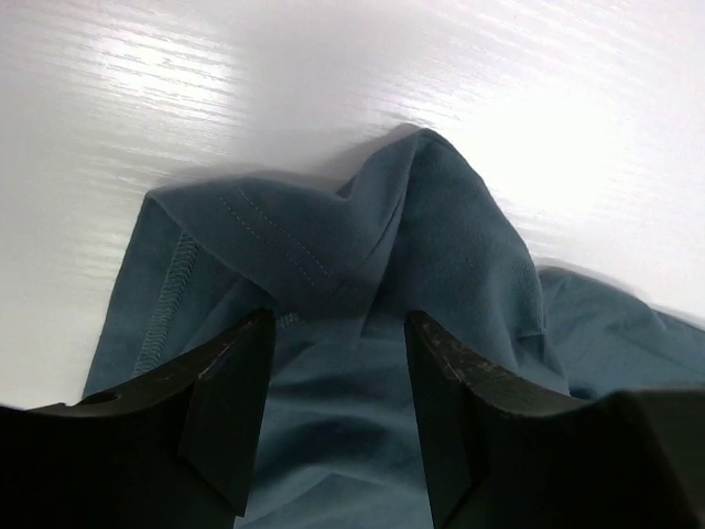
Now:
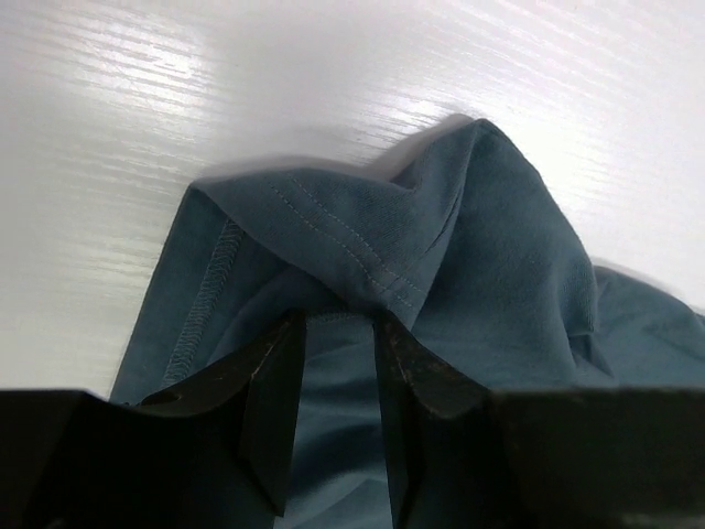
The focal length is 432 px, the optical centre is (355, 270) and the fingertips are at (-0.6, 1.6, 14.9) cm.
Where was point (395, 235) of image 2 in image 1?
[334, 243]
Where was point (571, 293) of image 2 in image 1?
[516, 295]
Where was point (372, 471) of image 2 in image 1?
[332, 464]
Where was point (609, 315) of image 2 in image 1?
[568, 315]
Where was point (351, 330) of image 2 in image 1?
[307, 331]
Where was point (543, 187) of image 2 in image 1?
[486, 193]
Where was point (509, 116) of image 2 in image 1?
[457, 123]
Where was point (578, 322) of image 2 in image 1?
[527, 323]
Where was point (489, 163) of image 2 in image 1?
[433, 171]
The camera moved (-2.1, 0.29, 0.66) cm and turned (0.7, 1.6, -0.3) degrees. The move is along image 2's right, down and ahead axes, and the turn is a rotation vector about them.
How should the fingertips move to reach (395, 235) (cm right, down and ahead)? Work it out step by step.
Same point in image 1: (334, 243)
Lens distortion: small
With the camera's turn undone = (334, 243) rotated by (-0.7, -1.6, 0.3) degrees = (322, 248)
Shift in x = 322 - 395 = -73 px
Pixels from centre = 322 - 355 = -33 px
Depth = (focal length * move right - pixels from centre * move ahead) / shift = (432 * (-2.1) - (-33) * 0.66) / (-73) = (-907.2 - (-21.78)) / (-73) = -885.42 / (-73) = 12.1 cm
Right of the camera = (x - centre x) * depth / focal length = (395 - 355) * 12.1 / 432 = 1.1 cm
Down from the camera = (y - centre y) * depth / focal length = (235 - 270) * 12.1 / 432 = -1.0 cm
From the fingertips = (right, down, depth) - fingertips = (1.1, -1.0, 12.1) - (-0.6, 1.6, 14.9) = (1.7, -2.6, -2.8) cm
Between the fingers? no
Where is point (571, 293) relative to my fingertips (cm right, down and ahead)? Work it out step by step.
Same point in image 1: (516, 295)
Lens distortion: small
With the camera's turn undone = (516, 295) rotated by (-0.7, -1.6, 0.3) degrees = (502, 301)
Shift in x = 502 - 571 = -69 px
Pixels from centre = 502 - 355 = 147 px
Depth = (focal length * move right - pixels from centre * move ahead) / shift = (432 * (-2.1) - 147 * 0.66) / (-69) = (-907.2 - 97.02) / (-69) = -1004.22 / (-69) = 14.6 cm
Right of the camera = (x - centre x) * depth / focal length = (571 - 355) * 14.6 / 432 = 7.3 cm
Down from the camera = (y - centre y) * depth / focal length = (293 - 270) * 14.6 / 432 = 0.8 cm
From the fingertips = (right, down, depth) - fingertips = (7.3, 0.8, 14.6) - (-0.6, 1.6, 14.9) = (7.9, -0.8, -0.3) cm
Between the fingers? no
